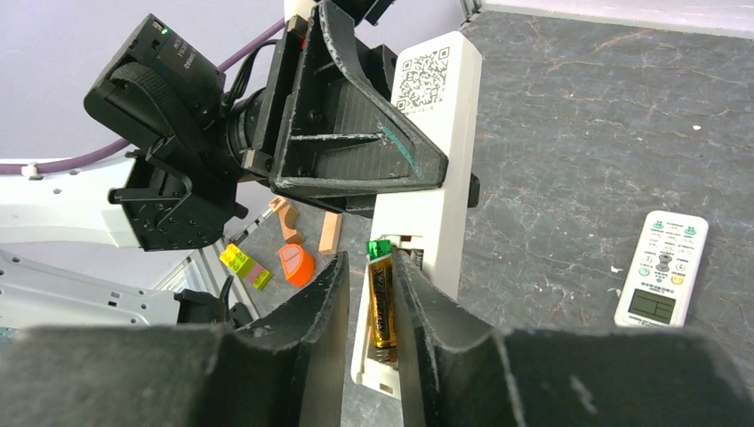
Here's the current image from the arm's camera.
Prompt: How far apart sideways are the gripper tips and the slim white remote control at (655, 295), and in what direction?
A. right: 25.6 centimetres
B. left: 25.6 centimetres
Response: A

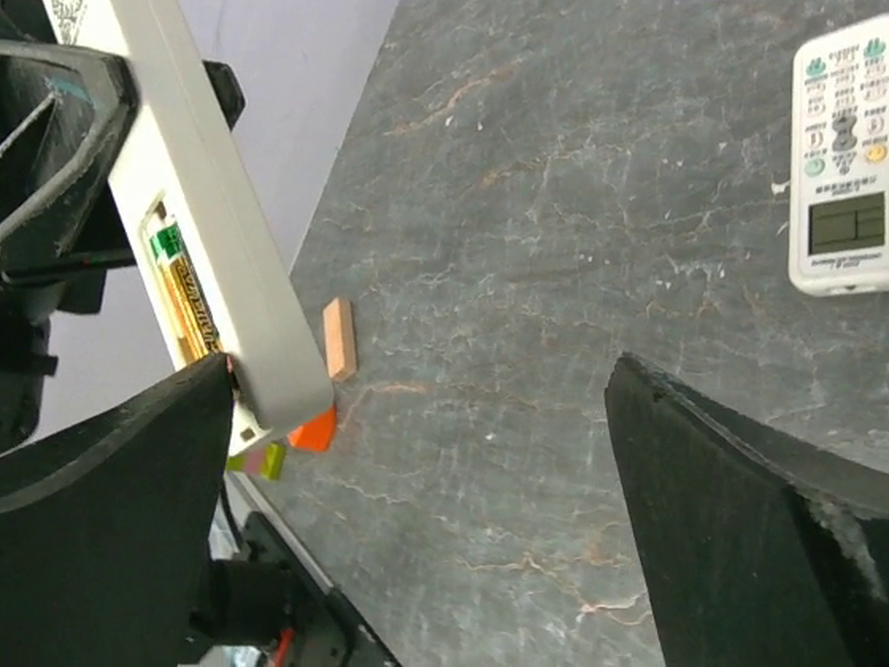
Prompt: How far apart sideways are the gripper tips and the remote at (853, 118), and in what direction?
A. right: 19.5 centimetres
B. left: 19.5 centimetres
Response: A

